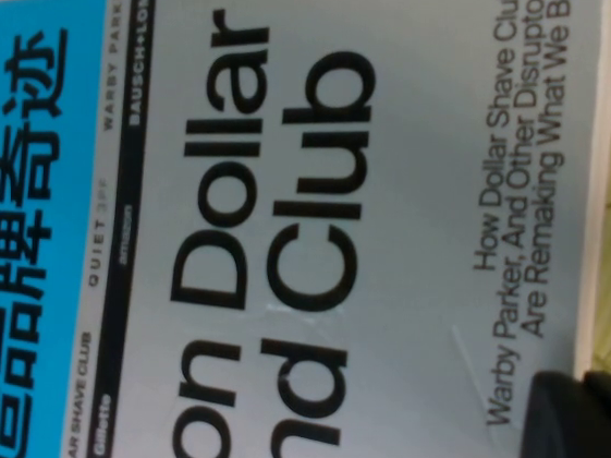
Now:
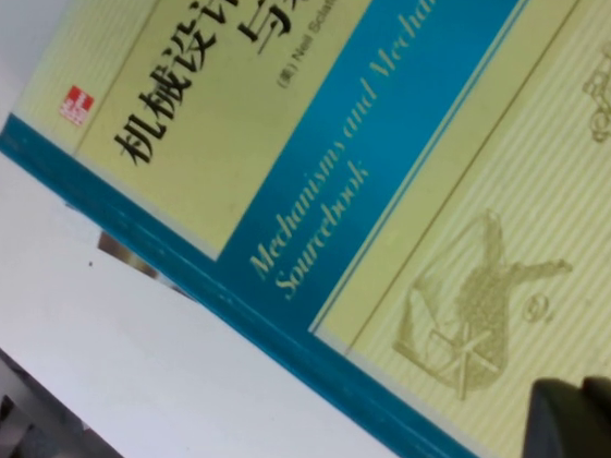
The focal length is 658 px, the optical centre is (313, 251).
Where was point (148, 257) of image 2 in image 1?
out of view
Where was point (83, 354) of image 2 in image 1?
out of view
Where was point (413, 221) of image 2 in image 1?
out of view
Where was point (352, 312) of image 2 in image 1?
out of view
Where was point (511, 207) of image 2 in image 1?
out of view
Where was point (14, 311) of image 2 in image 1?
out of view
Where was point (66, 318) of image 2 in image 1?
out of view
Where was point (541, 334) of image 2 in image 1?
out of view
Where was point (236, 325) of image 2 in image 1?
out of view
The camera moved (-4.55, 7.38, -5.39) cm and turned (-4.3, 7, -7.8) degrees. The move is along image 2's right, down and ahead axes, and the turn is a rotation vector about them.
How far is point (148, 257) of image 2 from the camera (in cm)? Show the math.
Match in image 1: out of view, so can't triangulate
Depth ≈ 25.2 cm
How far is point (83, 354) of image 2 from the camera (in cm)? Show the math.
Match in image 1: out of view, so can't triangulate
Depth ≈ 38.6 cm
